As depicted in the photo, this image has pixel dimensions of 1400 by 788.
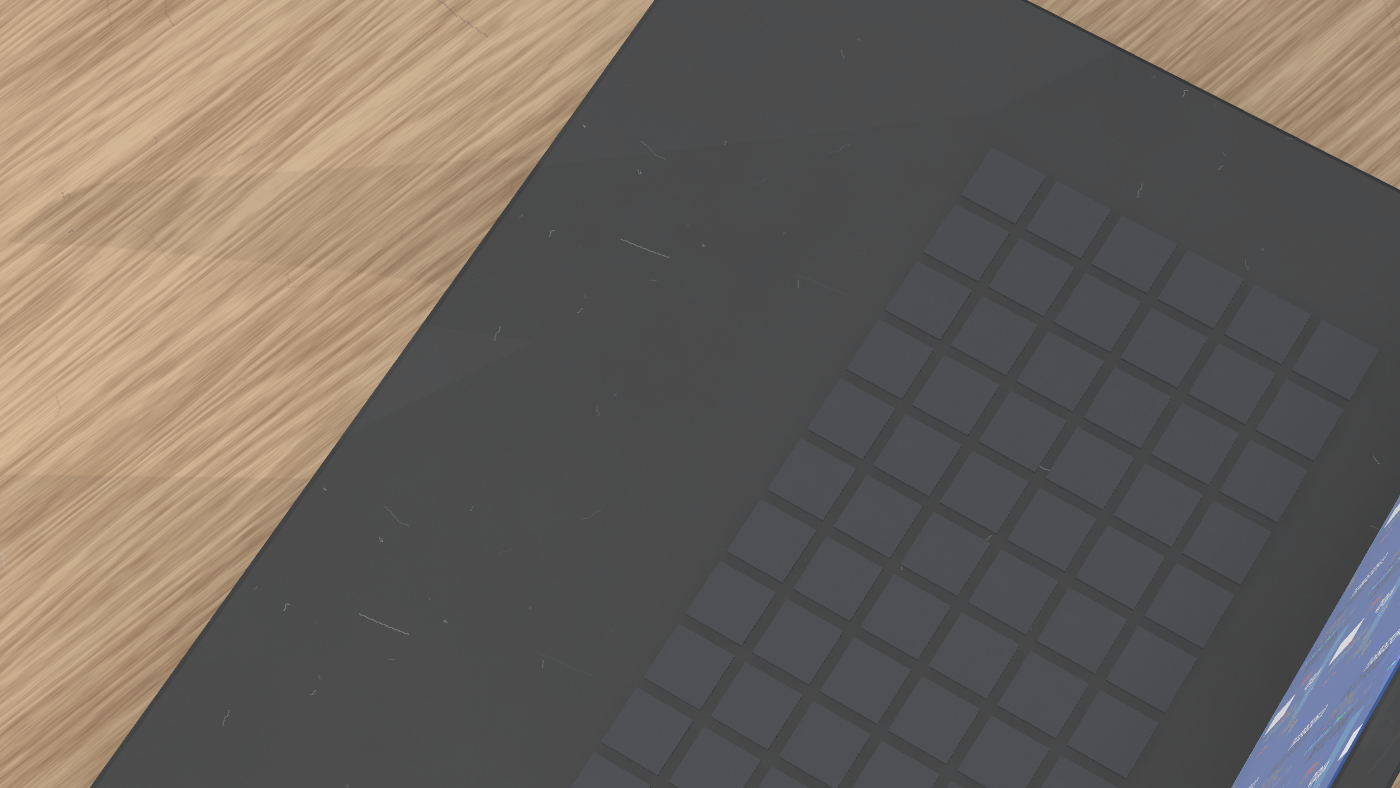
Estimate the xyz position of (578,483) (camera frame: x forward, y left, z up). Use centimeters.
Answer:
(80.7, 3.0, -2.2)

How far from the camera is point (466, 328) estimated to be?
82.5 cm

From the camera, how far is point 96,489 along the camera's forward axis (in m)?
0.823

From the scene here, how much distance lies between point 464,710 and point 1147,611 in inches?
6.54

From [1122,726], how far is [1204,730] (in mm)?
20

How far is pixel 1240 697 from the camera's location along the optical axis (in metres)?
0.779

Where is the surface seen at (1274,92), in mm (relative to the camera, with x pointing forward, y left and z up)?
(859, -151, 79)

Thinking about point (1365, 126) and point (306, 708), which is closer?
point (306, 708)

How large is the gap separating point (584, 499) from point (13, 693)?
148 mm

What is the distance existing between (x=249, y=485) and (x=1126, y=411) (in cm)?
22.0

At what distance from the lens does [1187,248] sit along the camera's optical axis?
82.8 cm

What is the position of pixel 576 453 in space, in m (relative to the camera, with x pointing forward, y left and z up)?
(0.810, 0.031, -0.015)

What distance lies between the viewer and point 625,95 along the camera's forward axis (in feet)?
2.790

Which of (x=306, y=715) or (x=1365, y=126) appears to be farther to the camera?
(x=1365, y=126)

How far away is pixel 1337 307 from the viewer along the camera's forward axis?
0.820 metres

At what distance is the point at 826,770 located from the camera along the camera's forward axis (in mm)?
774

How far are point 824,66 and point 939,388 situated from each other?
97 millimetres

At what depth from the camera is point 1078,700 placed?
779mm

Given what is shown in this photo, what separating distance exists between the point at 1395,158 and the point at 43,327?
353 millimetres

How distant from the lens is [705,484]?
2.642ft
